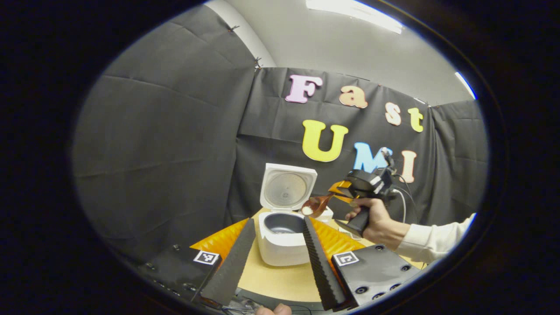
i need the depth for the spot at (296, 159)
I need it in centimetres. Depth: 105 centimetres.
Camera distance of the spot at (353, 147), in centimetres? That's 99 centimetres.
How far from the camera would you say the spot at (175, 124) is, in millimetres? 544 millimetres.
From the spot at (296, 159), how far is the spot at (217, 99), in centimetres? Around 76 centimetres.
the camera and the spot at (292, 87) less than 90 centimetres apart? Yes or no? no
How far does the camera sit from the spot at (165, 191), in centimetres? It's roughly 52 centimetres from the lens.
